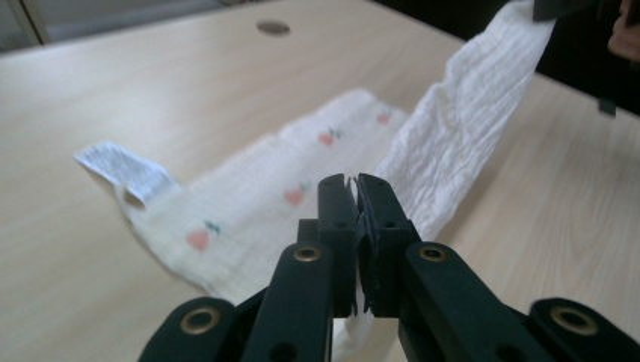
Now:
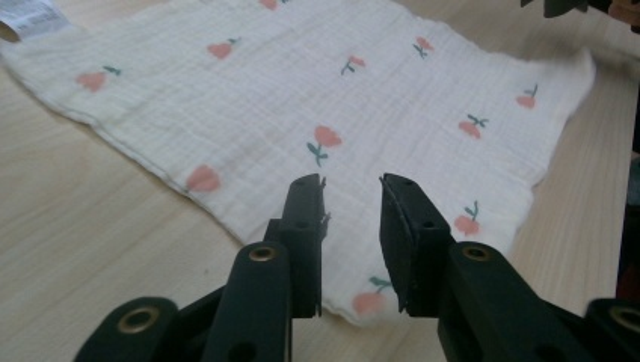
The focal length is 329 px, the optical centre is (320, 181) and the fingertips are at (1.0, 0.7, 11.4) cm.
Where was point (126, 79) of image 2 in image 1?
[224, 236]
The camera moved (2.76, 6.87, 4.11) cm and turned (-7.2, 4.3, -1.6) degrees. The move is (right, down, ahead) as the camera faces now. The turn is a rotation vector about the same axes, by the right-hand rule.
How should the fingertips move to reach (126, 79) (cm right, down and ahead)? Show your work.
In image 1: (224, 236)
Lens distortion: small
Without the rotation = (224, 236) rotated by (7.2, -4.3, 1.6) degrees = (197, 192)
Parallax in y = 192 - 79 = 113 px
Pixels from centre = 192 - 181 = 11 px
Depth = (focal length · move down - pixels from centre · move ahead) / parallax = (329 · 6.87 - 11 · 4.11) / 113 = (2260.23 - 45.21) / 113 = 2215.02 / 113 = 19.6 cm
Right of the camera ≈ -11.7 cm
Down from the camera ≈ -6.2 cm
From the fingertips = (right, down, depth) - fingertips = (-11.7, -6.2, 19.6) - (1.0, 0.7, 11.4) = (-12.7, -6.9, 8.2) cm
Between the fingers? no
